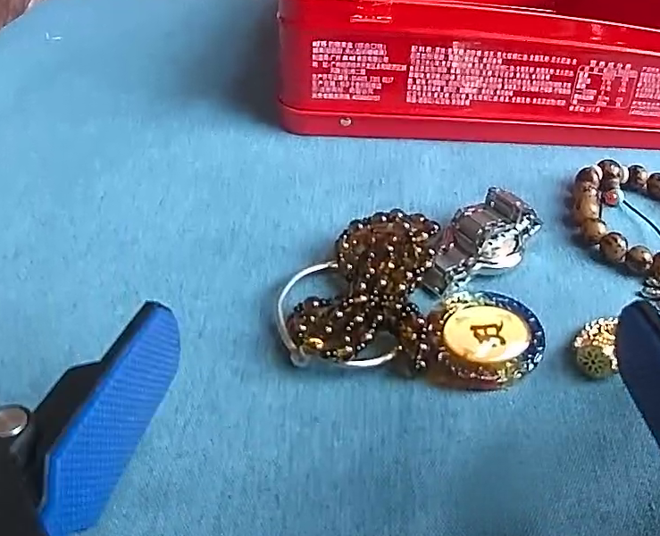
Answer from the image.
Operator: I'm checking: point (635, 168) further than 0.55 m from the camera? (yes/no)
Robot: no
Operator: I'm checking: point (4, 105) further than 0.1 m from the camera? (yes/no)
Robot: yes
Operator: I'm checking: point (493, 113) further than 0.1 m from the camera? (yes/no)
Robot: yes
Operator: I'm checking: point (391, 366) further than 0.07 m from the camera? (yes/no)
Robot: yes
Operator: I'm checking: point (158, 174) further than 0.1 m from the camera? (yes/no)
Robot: yes
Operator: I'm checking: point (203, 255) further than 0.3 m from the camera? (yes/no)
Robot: no
